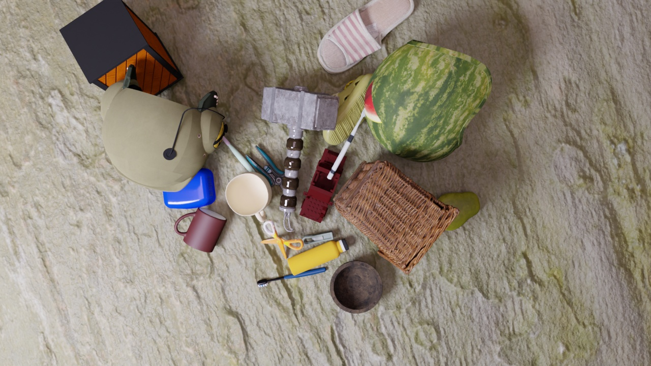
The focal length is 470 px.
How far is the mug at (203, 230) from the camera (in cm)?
107.8
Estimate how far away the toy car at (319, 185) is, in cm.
108.7
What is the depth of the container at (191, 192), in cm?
109.1
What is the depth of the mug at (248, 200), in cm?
107.0
